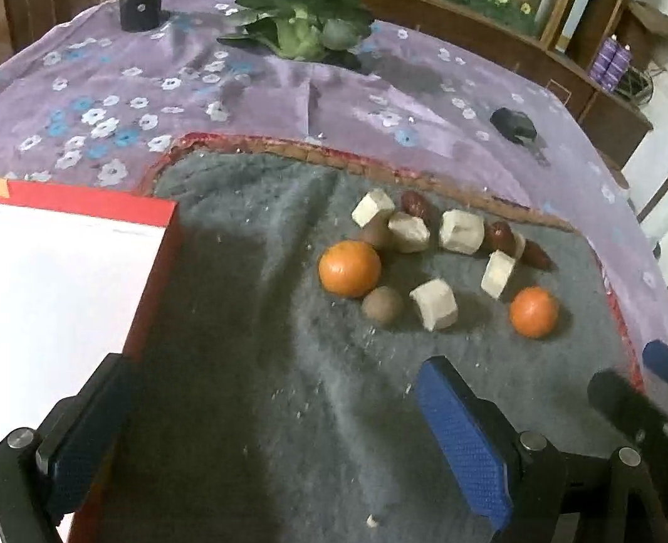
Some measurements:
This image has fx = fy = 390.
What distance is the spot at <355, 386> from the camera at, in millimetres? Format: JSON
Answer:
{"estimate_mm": 184}
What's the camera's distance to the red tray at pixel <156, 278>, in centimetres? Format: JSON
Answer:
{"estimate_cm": 16.6}
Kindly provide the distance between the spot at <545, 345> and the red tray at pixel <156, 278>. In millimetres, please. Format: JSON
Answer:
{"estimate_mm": 248}
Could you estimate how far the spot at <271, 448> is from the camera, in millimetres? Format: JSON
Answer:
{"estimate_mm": 156}
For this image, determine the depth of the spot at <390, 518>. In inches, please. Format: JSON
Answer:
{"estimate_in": 5.9}
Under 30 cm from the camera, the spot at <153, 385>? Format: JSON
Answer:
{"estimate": true}
